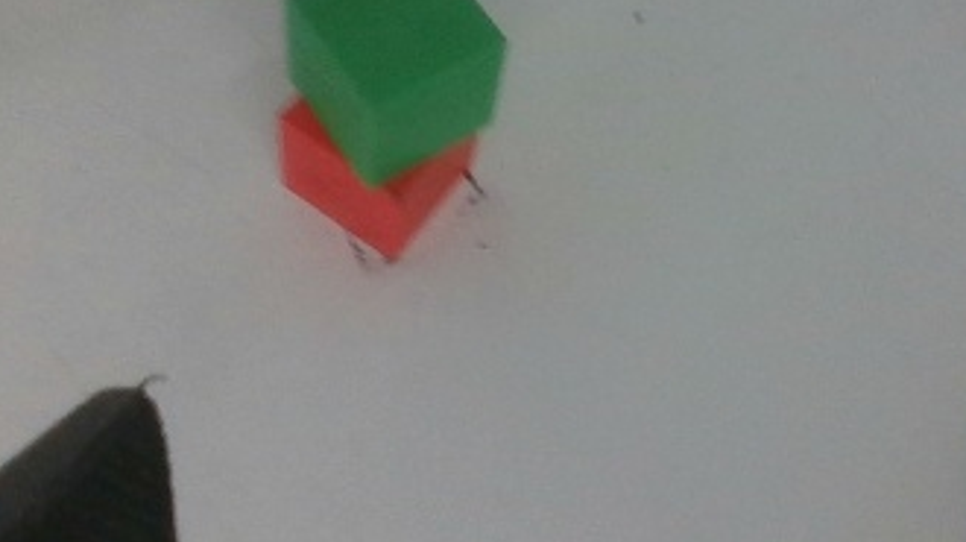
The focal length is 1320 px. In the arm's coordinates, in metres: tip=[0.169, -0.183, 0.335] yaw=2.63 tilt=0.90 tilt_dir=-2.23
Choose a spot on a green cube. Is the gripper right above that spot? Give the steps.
Green cube: pixel (396, 48)
Going straight down, the gripper lands: below the picture
Error right in the picture ≈ -0.004 m
Error up in the picture ≈ 0.194 m
Picture right, in the arm's axes = (cos(yaw), sin(yaw)) = (cos(2.63), sin(2.63)) = (-0.872, 0.490)
Picture up, in the arm's axes = (-sin(yaw), cos(yaw)) = (-0.490, -0.872)
Move = error right * picture right + error up * picture up = -0.004 * (-0.872, 0.490) + 0.194 * (-0.490, -0.872) = (-0.092, -0.171) m
Goal = tip + move = (0.169, -0.183) + (-0.092, -0.171) = (0.077, -0.354) m
Distance to move = sqrt((-0.092)^2 + (-0.171)^2) = 0.194 m
Lined up (within 0.02 m)? 0.194 >= 0.02, so no
